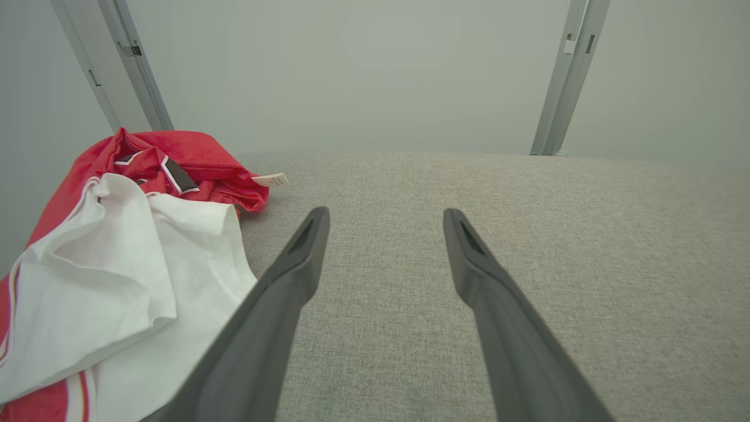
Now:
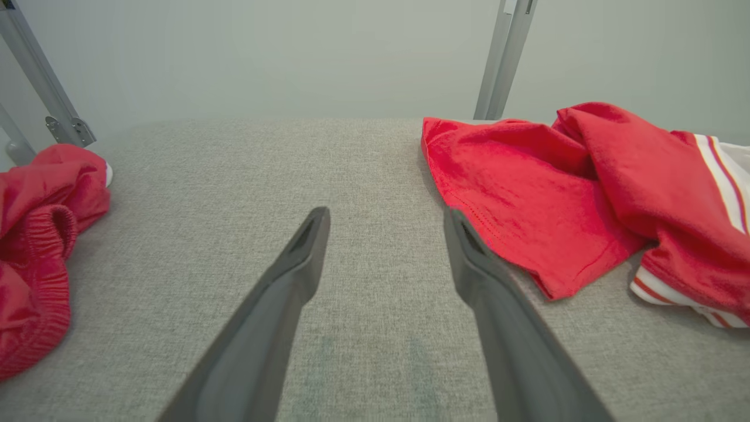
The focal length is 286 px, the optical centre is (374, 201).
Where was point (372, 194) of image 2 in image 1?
hidden
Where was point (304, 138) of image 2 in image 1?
[385, 171]
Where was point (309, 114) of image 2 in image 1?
[373, 145]
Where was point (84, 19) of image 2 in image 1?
[193, 64]
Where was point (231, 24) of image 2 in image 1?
[313, 68]
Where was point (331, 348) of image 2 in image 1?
[433, 349]
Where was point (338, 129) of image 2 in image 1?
[413, 164]
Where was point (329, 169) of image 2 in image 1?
[411, 199]
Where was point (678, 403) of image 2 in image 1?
out of view
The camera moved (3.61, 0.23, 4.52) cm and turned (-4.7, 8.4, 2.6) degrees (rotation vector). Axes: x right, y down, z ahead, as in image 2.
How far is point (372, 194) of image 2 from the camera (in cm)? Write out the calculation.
Match in image 1: hidden, so can't triangulate
Depth: about 23.9 cm
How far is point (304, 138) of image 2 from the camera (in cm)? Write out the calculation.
Match in image 1: (385, 171)
Lens distortion: small
Without the rotation = (385, 171) rotated by (4.7, -8.4, -2.6) degrees = (341, 147)
Shift in x = 341 - 304 = 37 px
Pixels from centre = 341 - 374 = -33 px
Depth = (focal length * move right - pixels from centre * move ahead) / shift = (286 * 3.61 - (-33) * 4.52) / 37 = (1032.46 - (-149.16)) / 37 = 1181.62 / 37 = 31.9 cm
